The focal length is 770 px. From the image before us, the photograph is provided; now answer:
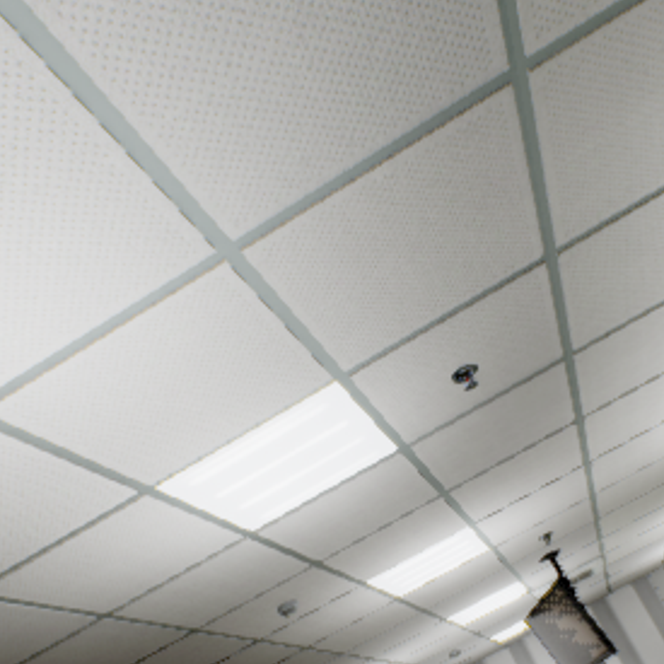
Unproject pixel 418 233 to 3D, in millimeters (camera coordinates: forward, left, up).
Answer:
(2800, -313, 320)

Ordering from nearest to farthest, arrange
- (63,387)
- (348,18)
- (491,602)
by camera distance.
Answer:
(348,18) → (63,387) → (491,602)

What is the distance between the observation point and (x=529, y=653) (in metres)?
12.4

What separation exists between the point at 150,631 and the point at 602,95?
405 centimetres

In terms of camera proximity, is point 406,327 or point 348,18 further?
point 406,327

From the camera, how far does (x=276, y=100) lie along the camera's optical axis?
7.11ft

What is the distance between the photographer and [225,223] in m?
2.42

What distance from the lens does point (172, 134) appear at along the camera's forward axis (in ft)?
6.97

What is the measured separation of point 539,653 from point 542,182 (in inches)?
455

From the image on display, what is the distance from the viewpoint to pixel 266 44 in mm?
2041

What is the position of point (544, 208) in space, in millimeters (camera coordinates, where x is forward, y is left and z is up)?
(3000, -807, 437)

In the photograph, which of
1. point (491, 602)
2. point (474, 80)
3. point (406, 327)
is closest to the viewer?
point (474, 80)

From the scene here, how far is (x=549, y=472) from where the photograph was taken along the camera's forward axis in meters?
5.53

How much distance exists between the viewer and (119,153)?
211cm

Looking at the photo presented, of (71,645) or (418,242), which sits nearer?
(418,242)

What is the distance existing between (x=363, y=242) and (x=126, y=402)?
103 cm

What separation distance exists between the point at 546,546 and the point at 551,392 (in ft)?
12.3

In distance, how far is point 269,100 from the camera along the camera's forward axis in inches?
85.0

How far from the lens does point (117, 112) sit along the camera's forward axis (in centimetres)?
204

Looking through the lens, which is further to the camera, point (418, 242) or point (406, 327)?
point (406, 327)

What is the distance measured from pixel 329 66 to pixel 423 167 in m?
0.53

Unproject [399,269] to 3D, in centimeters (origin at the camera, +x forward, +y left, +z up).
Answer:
(292, -26, 21)

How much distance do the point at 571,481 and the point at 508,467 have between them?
3.83 ft
